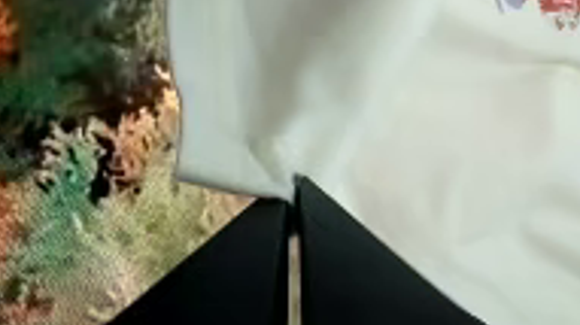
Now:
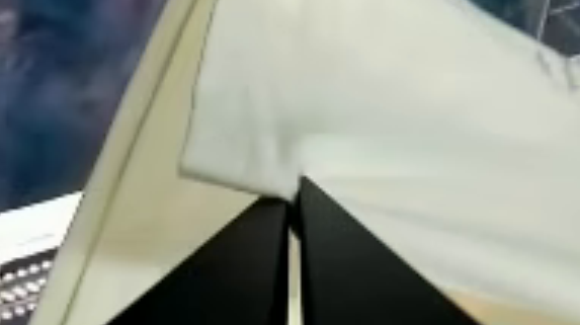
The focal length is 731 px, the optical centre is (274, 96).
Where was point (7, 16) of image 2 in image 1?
out of view
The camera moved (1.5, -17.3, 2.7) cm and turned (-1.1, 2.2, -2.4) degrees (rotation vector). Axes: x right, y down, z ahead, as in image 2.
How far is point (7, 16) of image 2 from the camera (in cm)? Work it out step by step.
In image 1: out of view, so can't triangulate
Depth ≈ 21.7 cm
